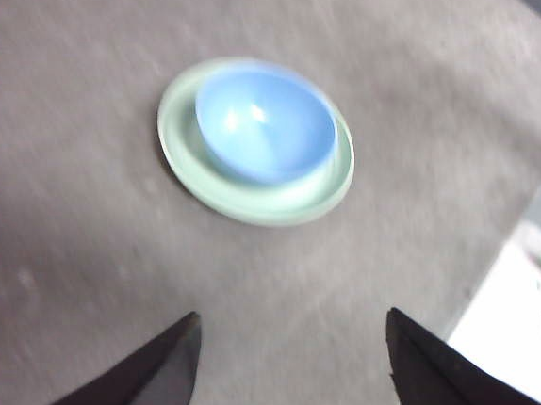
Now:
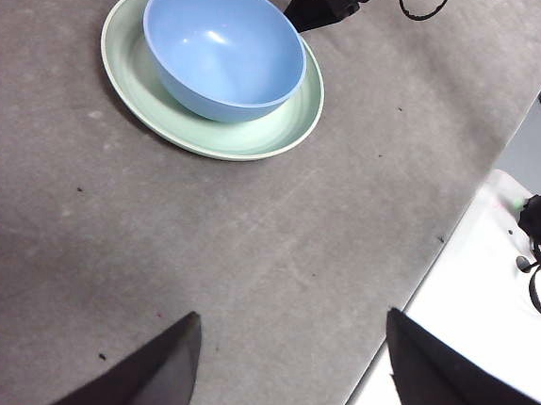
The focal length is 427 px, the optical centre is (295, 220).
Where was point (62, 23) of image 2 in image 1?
[127, 105]
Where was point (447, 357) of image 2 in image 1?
on the gripper
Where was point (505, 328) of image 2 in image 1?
[534, 383]
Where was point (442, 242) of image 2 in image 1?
[468, 296]
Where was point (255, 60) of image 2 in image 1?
[290, 130]
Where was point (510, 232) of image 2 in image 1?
[538, 284]
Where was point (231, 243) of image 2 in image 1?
[266, 298]
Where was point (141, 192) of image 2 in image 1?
[189, 252]
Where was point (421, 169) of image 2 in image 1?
[448, 224]
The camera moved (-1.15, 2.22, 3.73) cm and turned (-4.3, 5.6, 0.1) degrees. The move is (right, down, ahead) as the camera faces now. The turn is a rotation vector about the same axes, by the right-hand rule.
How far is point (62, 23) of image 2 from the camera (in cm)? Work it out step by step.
Match in image 1: (127, 105)
Lens distortion: small
Without the rotation = (127, 105) rotated by (4.3, -5.6, -0.1) degrees = (72, 64)
Disparity in y = 64 - 23 = 41 px
Pixels from centre = 64 - 220 = -156 px
Depth = (focal length * move down - pixels from centre * move ahead) / disparity = (427 * 2.22 - (-156) * 3.73) / 41 = (947.94 - (-581.88)) / 41 = 1529.82 / 41 = 37.3 cm
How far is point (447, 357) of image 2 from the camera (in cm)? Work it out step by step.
Match in image 1: it moves with the camera, so can't triangulate
Depth ~ 9.2 cm
